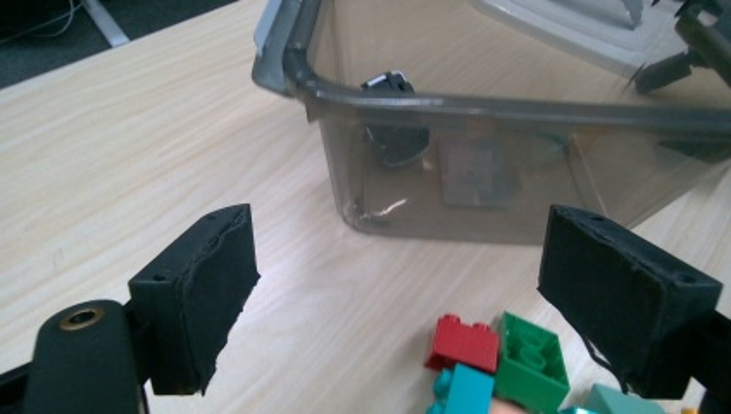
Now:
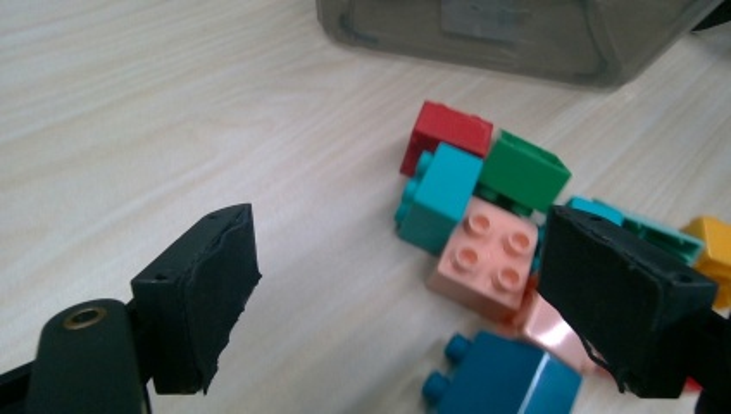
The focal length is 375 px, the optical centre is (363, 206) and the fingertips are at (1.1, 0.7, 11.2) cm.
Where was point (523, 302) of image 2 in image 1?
out of view
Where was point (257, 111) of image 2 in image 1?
[297, 314]
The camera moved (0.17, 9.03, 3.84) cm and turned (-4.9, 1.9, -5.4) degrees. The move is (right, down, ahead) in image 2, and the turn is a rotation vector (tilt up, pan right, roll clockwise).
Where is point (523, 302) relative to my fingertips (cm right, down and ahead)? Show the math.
Match in image 1: out of view, so can't triangulate
Depth by eye ≈ 13.4 cm
Right of the camera = (x - centre x) * depth / focal length = (523 - 363) * 13.4 / 375 = 5.7 cm
Down from the camera = (y - centre y) * depth / focal length = (302 - 206) * 13.4 / 375 = 3.4 cm
Offset = (right, down, depth) - fingertips = (5.7, 3.4, 13.4) - (1.1, 0.7, 11.2) = (4.6, 2.7, 2.2) cm
Between the fingers? no
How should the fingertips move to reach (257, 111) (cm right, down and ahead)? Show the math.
Match in image 1: (297, 314)
Lens distortion: small
Corrected for the turn = (297, 314) rotated by (4.9, -1.9, 5.4) degrees = (277, 274)
Shift in y = 274 - 111 = 163 px
Pixels from centre = 274 - 206 = 68 px
Depth = (focal length * move down - pixels from centre * move ahead) / shift = (375 * 9.03 - 68 * 3.84) / 163 = (3386.25 - 261.12) / 163 = 3125.13 / 163 = 19.2 cm
Right of the camera = (x - centre x) * depth / focal length = (257 - 363) * 19.2 / 375 = -5.4 cm
Down from the camera = (y - centre y) * depth / focal length = (111 - 206) * 19.2 / 375 = -4.9 cm
Offset = (right, down, depth) - fingertips = (-5.4, -4.9, 19.2) - (1.1, 0.7, 11.2) = (-6.5, -5.6, 8.0) cm
Between the fingers? no
